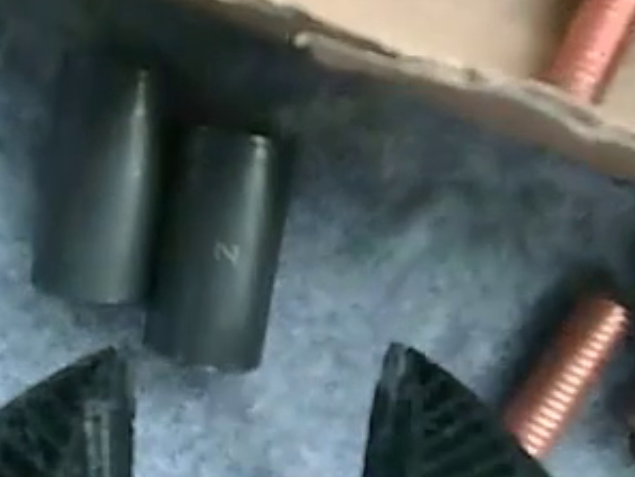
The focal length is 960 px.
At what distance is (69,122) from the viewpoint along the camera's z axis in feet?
0.439

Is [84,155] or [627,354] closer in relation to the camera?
[84,155]

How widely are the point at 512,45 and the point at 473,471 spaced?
69 millimetres

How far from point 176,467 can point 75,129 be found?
2.20 inches

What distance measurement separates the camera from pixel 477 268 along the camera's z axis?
0.502 feet

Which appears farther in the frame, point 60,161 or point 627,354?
point 627,354

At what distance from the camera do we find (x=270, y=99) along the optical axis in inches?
5.84

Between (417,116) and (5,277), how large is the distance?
6.9cm

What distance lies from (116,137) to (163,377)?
0.132ft

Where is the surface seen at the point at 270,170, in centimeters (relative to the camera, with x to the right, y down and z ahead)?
(-0.7, -1.0, 13.7)

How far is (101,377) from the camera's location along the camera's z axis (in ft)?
0.351

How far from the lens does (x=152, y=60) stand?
0.480ft

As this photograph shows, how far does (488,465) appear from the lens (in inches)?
4.29

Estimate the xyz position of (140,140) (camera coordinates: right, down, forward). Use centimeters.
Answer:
(-2.5, -1.4, 13.5)

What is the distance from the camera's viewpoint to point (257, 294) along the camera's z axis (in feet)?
0.453

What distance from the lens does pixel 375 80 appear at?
5.88 inches

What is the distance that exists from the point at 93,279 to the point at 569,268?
73 millimetres

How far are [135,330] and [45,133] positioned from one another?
0.111 feet

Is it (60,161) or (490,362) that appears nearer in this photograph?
(60,161)

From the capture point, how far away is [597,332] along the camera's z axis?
0.486 feet

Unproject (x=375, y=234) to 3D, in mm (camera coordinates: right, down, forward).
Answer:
(9, -1, 151)
